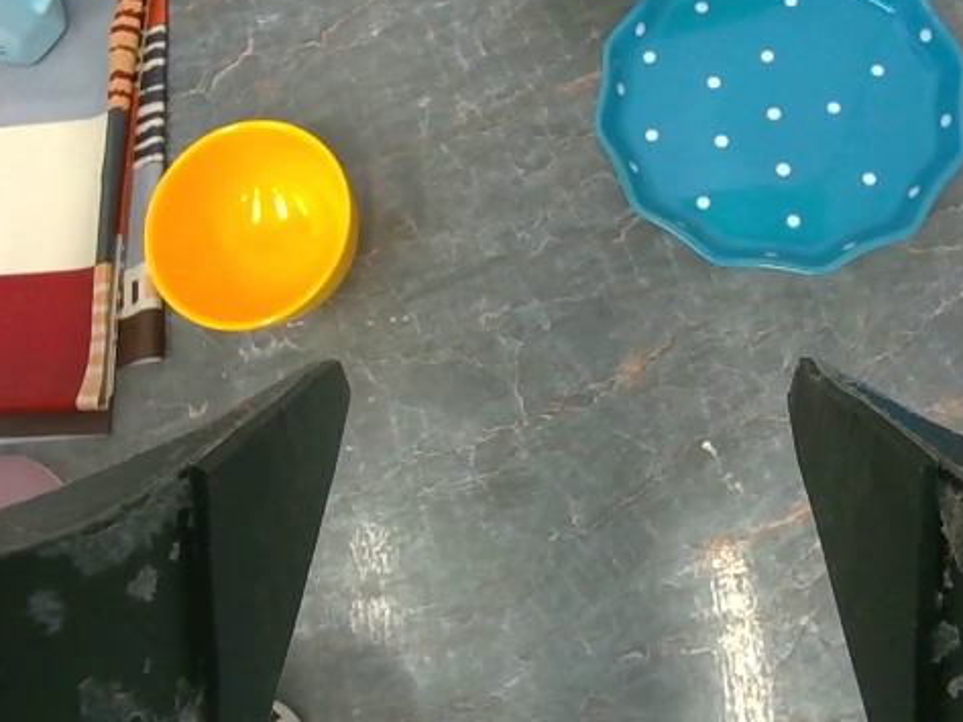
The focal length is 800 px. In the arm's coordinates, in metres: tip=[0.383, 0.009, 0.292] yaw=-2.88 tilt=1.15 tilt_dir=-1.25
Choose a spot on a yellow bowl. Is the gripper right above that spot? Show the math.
Yellow bowl: at (251, 216)
Going straight down, the gripper lands at: (632, 454)
Error right in the image ≈ -0.206 m
Error up in the image ≈ 0.129 m
Image right, in the arm's axes = (cos(yaw), sin(yaw)) = (cos(-2.88), sin(-2.88)) = (-0.966, -0.259)
Image up, in the arm's axes = (-sin(yaw), cos(yaw)) = (0.259, -0.966)
Move = error right · image right + error up · image up = -0.206 · (-0.966, -0.259) + 0.129 · (0.259, -0.966) = (0.232, -0.071) m
Goal = tip + move = (0.383, 0.009) + (0.232, -0.071) = (0.615, -0.062) m
Distance to move = √(0.232² + (-0.071)²) = 0.243 m
Lined up (within 0.02 m)? 0.243 ≥ 0.02, so no
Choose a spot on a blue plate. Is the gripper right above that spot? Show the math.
Blue plate: at (786, 92)
Going straight down, the gripper lands at: (632, 454)
Error right in the image ≈ 0.092 m
Error up in the image ≈ 0.195 m
Image right, in the arm's axes = (cos(yaw), sin(yaw)) = (cos(-2.88), sin(-2.88)) = (-0.966, -0.259)
Image up, in the arm's axes = (-sin(yaw), cos(yaw)) = (0.259, -0.966)
Move = error right · image right + error up · image up = 0.092 · (-0.966, -0.259) + 0.195 · (0.259, -0.966) = (-0.038, -0.212) m
Goal = tip + move = (0.383, 0.009) + (-0.038, -0.212) = (0.345, -0.203) m
Distance to move = √((-0.038)² + (-0.212)²) = 0.215 m
Lined up (within 0.02 m)? 0.215 ≥ 0.02, so no
